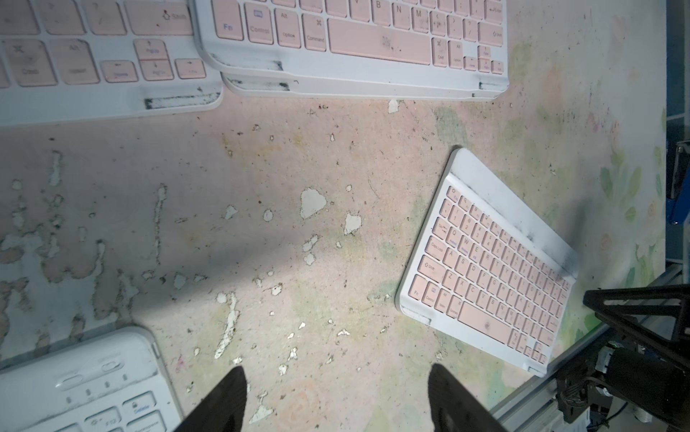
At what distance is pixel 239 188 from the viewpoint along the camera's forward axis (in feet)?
0.491

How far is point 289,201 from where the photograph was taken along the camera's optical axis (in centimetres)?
16.2

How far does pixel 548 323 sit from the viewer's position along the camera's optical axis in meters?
0.292

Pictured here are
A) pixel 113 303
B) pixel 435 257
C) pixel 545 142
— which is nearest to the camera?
pixel 113 303

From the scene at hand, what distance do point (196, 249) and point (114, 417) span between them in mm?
95

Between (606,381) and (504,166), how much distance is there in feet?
1.053

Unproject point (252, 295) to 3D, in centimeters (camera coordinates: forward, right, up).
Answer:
(15.7, -5.6, -4.2)

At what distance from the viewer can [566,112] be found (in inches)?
10.90

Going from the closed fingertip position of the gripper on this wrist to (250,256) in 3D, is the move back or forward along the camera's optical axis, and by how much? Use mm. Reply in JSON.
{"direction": "forward", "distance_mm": 60}

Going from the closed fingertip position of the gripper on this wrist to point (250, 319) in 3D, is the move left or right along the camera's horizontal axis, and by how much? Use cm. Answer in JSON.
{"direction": "left", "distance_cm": 5.8}

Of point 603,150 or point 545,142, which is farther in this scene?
point 603,150

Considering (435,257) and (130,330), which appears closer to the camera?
(130,330)

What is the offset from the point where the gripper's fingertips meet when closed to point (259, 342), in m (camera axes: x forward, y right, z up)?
(0.066, -0.053, -0.023)

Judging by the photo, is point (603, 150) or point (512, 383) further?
point (603, 150)

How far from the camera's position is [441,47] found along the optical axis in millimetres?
168

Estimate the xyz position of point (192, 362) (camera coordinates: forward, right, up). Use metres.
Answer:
(0.147, -0.090, -0.078)

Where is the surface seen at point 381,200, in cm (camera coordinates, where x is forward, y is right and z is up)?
(19.0, 3.2, 1.8)

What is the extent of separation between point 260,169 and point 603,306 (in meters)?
0.348

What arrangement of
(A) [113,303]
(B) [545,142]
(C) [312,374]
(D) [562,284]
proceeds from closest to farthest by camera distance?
1. (A) [113,303]
2. (C) [312,374]
3. (B) [545,142]
4. (D) [562,284]

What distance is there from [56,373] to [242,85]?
170mm

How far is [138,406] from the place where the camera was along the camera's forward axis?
0.137 m

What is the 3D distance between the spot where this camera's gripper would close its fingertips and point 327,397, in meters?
0.115

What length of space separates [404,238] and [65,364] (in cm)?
21.6

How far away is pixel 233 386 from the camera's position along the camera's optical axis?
8.0 cm

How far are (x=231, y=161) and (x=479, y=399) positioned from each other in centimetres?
31.5

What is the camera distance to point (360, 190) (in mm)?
182

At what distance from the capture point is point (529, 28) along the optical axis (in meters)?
0.241
